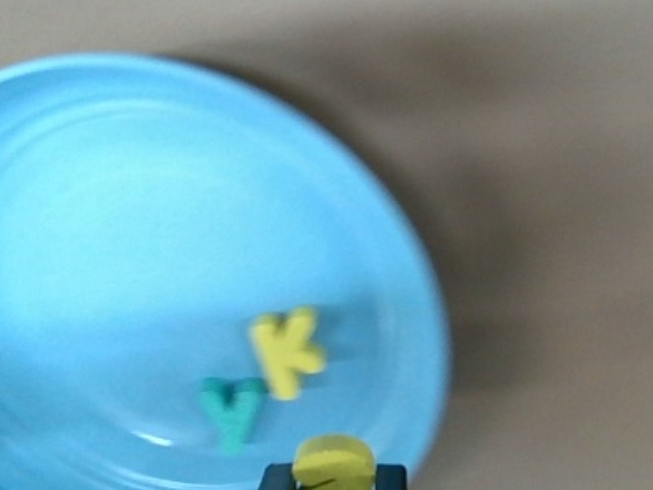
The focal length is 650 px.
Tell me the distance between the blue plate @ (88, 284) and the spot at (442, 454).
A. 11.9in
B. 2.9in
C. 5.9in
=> C.
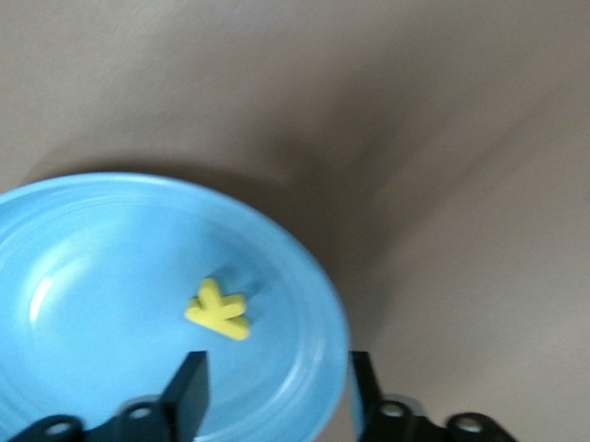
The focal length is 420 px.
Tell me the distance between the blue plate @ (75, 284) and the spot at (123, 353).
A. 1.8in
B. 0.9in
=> A.
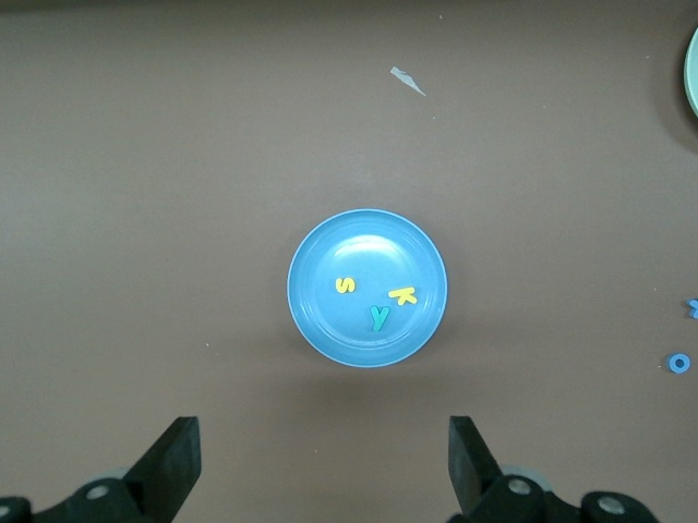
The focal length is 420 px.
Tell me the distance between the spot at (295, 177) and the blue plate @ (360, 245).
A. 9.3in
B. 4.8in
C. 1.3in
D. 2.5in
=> B.
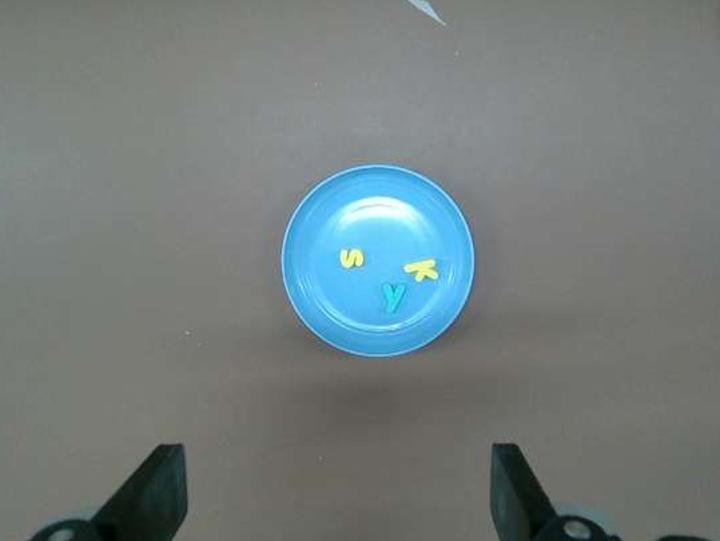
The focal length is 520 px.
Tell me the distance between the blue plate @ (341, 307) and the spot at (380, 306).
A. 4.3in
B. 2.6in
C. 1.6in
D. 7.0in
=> C.
